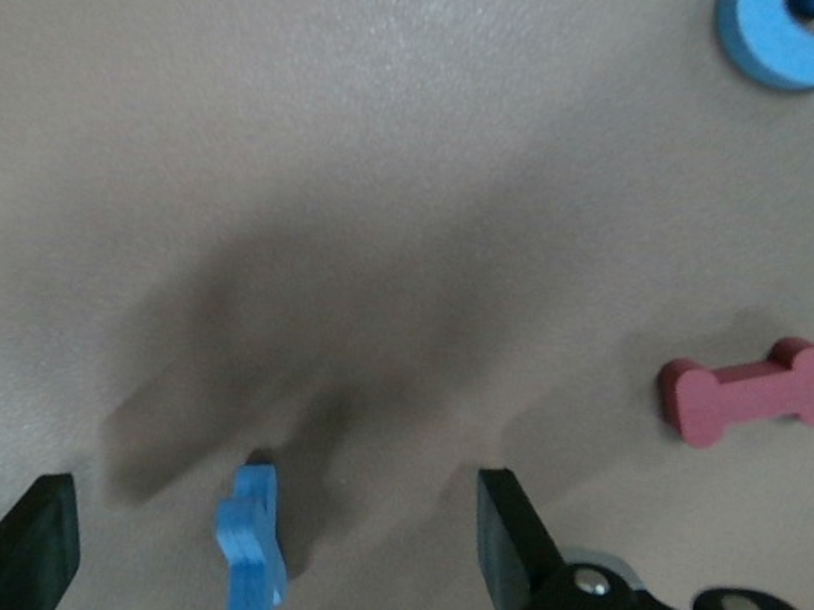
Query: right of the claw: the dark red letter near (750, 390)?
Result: yes
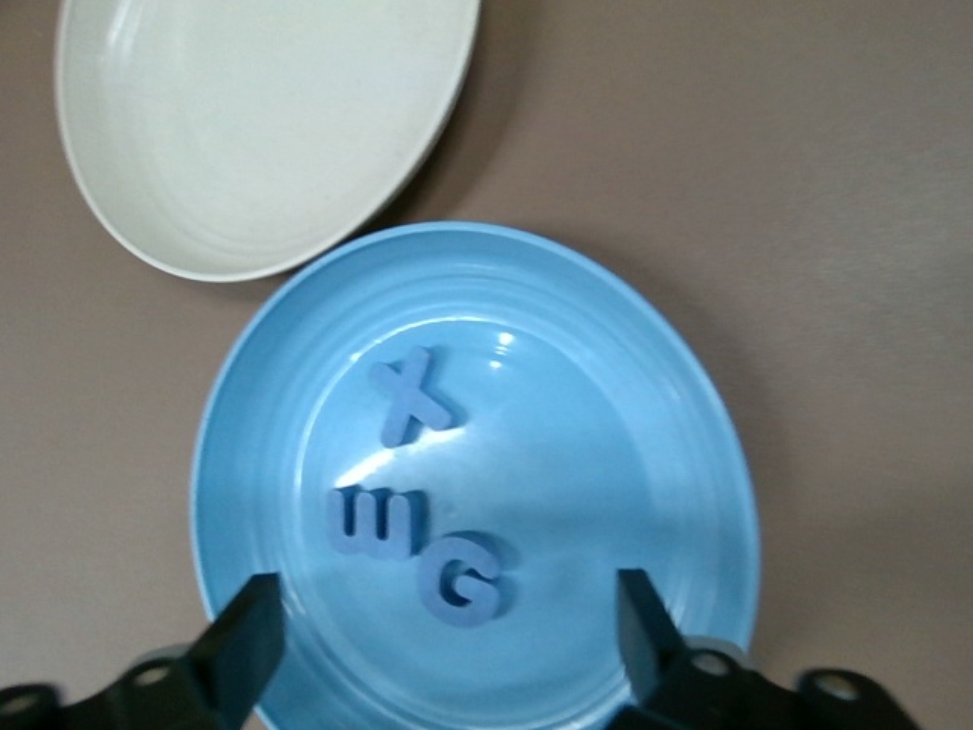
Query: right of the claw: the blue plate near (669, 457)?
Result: yes
